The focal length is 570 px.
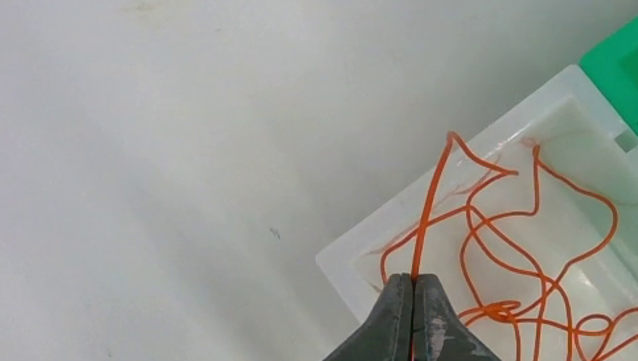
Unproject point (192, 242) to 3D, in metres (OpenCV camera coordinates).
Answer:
(-0.060, 0.031, 0.295)

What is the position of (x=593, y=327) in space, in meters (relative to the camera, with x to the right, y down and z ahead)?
(0.129, 0.069, 0.249)

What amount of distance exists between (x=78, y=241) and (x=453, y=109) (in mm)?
198

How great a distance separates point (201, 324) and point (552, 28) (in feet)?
0.753

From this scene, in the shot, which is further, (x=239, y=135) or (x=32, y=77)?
(x=32, y=77)

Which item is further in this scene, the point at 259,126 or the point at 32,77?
the point at 32,77

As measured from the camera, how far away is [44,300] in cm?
30.3

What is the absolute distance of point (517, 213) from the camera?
0.264m

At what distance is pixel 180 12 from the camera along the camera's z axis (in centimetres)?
31.9

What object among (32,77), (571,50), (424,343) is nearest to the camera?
(424,343)

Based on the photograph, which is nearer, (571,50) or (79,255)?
(571,50)

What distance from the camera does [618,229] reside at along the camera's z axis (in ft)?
0.807

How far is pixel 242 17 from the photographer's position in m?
0.312

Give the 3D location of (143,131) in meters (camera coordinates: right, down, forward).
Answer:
(-0.086, -0.024, 0.310)

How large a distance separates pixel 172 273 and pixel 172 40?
12.0cm

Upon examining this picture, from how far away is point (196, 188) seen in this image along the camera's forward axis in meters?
0.299

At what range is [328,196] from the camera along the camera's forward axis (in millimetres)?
286

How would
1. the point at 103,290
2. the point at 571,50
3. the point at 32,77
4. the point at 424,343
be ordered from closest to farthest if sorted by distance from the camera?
1. the point at 424,343
2. the point at 571,50
3. the point at 103,290
4. the point at 32,77

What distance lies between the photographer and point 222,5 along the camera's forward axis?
0.315m

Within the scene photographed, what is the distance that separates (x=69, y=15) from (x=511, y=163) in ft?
0.795

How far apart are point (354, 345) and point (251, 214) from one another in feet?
0.658

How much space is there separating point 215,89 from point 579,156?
0.182 m

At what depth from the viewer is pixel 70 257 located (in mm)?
305
